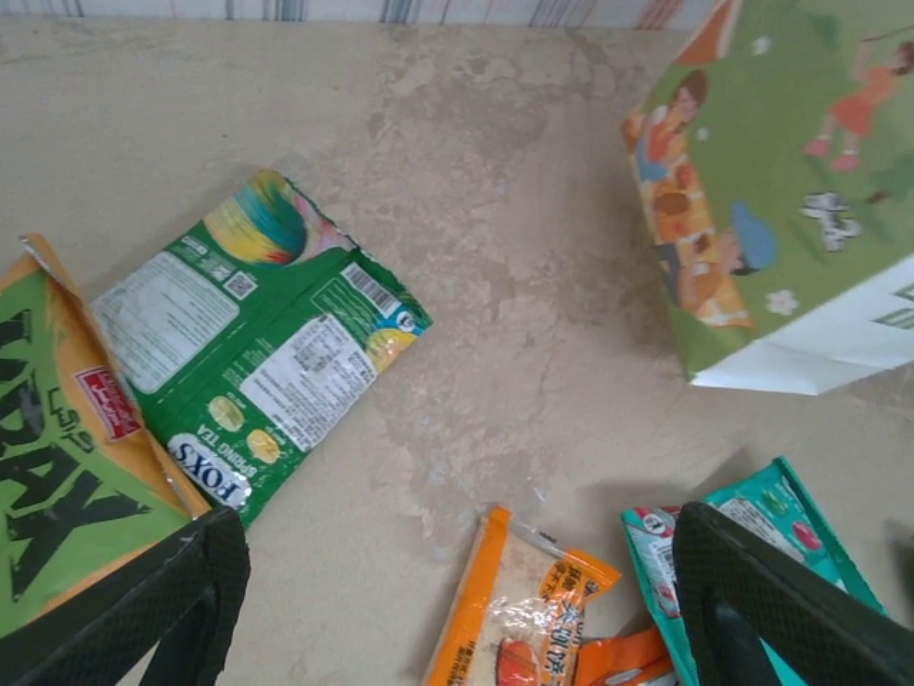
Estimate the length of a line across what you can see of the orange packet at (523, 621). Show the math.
Physical size ≈ 6.9 cm
Endpoints: (457, 593), (578, 645)
Size in pixels = √((578 - 457)² + (645 - 593)²) = 132 px
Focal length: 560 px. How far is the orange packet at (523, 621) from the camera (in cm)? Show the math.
Distance = focal length · physical size / size in pixels = 560 · 6.9 / 132 = 29.3 cm
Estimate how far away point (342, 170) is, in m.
0.362
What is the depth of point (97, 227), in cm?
29.7
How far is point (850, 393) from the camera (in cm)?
44.4
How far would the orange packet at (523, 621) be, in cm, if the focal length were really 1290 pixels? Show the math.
Distance = focal length · physical size / size in pixels = 1290 · 6.9 / 132 = 67.4 cm
